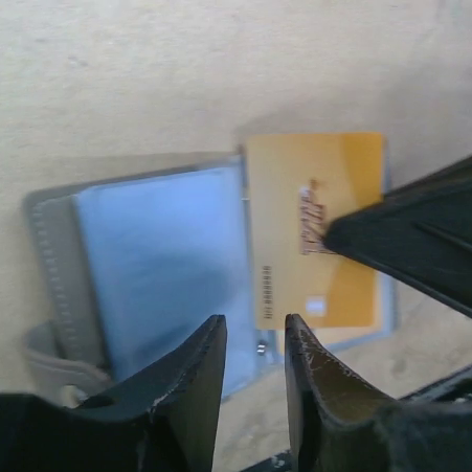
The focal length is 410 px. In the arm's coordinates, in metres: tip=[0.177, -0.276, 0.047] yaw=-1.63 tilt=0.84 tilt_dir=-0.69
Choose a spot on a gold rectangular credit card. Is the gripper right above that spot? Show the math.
Gold rectangular credit card: at (308, 178)
Spot straight below the gripper: (225, 306)
Gap right in the image ≈ 0.030 m
Gap up in the image ≈ 0.052 m
Image right, in the arm's axes = (cos(yaw), sin(yaw)) = (cos(-1.63), sin(-1.63)) = (-0.059, -0.998)
Image up, in the arm's axes = (-sin(yaw), cos(yaw)) = (0.998, -0.059)
Move = gap right · image right + gap up · image up = 0.030 · (-0.059, -0.998) + 0.052 · (0.998, -0.059) = (0.050, -0.033) m
New position = tip + move = (0.177, -0.276) + (0.050, -0.033) = (0.227, -0.309) m
Distance to move = √(0.050² + (-0.033)²) = 0.060 m
Lined up (within 0.02 m)? 0.060 ≥ 0.02, so no
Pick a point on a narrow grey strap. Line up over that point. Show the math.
Narrow grey strap: at (64, 381)
Spot straight below the gripper: (225, 306)
Gap right in the image ≈ -0.060 m
Gap up in the image ≈ -0.021 m
Image right, in the arm's axes = (cos(yaw), sin(yaw)) = (cos(-1.63), sin(-1.63)) = (-0.059, -0.998)
Image up, in the arm's axes = (-sin(yaw), cos(yaw)) = (0.998, -0.059)
Move = gap right · image right + gap up · image up = -0.060 · (-0.059, -0.998) + (-0.021) · (0.998, -0.059) = (-0.017, 0.061) m
New position = tip + move = (0.177, -0.276) + (-0.017, 0.061) = (0.160, -0.215) m
Distance to move = √((-0.017)² + 0.061²) = 0.063 m
Lined up before moving (within 0.02 m)? 0.063 ≥ 0.02, so no
